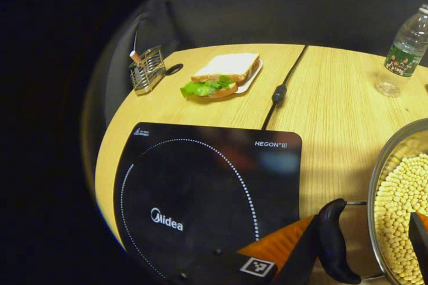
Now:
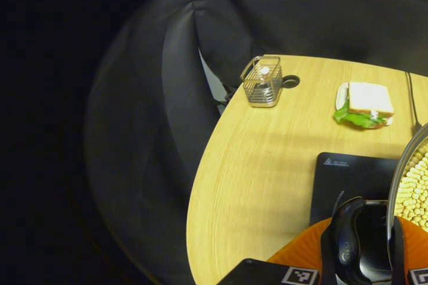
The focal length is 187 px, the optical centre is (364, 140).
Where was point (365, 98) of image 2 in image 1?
[218, 66]
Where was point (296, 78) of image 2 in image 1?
[181, 66]
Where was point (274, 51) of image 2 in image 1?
[184, 48]
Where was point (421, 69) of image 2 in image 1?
[323, 38]
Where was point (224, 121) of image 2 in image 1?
[122, 111]
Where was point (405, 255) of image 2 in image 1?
on the gripper
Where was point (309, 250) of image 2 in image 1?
on the gripper
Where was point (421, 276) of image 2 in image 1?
on the gripper
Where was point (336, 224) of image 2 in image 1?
on the gripper
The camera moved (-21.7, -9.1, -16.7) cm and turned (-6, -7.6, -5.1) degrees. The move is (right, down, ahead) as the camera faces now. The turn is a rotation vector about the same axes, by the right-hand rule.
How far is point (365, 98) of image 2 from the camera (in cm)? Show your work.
Match in image 1: (218, 66)
Lens distortion: too large to triangulate
Depth by eye ≈ 41.6 cm
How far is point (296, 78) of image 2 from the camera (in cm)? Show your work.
Match in image 1: (181, 66)
Lens distortion: too large to triangulate
Depth by eye ≈ 45.3 cm
